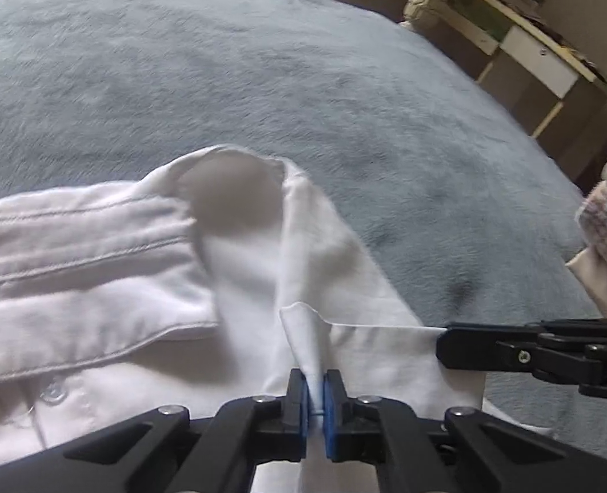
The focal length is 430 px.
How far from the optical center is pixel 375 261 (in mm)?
262

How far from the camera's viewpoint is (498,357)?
17.9 centimetres

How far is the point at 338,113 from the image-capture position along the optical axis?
384mm

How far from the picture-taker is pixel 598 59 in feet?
3.988

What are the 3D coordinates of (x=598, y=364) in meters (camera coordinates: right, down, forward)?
(0.114, 0.044, 0.132)

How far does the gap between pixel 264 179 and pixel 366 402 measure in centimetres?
16.6

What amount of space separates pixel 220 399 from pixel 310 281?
75 mm

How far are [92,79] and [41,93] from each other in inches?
1.75

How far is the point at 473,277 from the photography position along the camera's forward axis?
296 mm

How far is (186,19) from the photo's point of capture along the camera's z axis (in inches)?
16.63

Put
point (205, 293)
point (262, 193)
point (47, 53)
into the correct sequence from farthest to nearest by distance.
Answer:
point (47, 53)
point (262, 193)
point (205, 293)

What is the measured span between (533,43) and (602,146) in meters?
0.482

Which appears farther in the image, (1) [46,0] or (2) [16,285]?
(1) [46,0]

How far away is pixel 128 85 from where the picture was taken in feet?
0.957

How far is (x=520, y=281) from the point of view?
32.3 cm

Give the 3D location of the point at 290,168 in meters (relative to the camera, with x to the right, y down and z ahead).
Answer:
(-0.008, -0.047, 0.254)

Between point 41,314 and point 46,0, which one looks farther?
point 46,0

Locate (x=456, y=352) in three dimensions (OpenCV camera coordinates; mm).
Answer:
(72, 49, 186)

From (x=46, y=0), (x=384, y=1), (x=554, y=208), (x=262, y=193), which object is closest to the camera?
(x=262, y=193)

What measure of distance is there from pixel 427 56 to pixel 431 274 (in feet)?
1.939

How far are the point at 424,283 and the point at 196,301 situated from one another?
15.3cm

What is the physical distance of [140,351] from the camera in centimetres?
16.1

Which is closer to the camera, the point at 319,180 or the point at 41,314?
the point at 41,314
